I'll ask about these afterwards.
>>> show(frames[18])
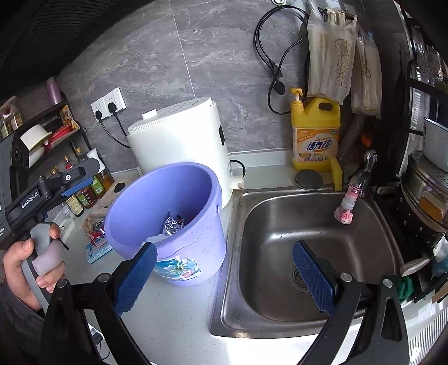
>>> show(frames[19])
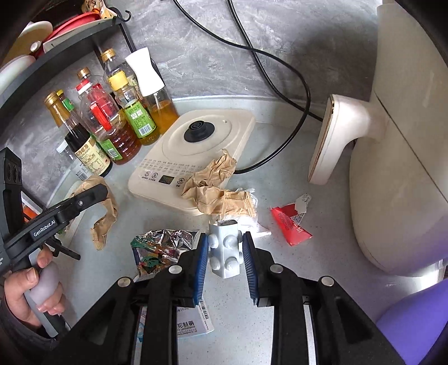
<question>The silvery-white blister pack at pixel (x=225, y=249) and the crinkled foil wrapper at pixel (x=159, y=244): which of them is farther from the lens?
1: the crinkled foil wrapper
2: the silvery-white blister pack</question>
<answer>1</answer>
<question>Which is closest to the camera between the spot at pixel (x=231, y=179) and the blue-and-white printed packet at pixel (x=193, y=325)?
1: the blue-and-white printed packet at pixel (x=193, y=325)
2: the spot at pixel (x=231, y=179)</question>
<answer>1</answer>
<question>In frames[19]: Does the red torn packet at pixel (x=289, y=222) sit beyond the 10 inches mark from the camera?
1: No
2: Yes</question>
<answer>1</answer>
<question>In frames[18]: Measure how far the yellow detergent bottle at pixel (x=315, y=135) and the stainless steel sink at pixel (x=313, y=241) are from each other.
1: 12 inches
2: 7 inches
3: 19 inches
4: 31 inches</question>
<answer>1</answer>
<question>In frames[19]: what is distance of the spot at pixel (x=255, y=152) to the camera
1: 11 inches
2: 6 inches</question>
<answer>1</answer>
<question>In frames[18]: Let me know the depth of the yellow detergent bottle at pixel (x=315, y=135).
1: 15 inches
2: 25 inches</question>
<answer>1</answer>
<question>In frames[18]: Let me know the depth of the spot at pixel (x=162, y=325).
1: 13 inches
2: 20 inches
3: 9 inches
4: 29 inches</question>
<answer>3</answer>
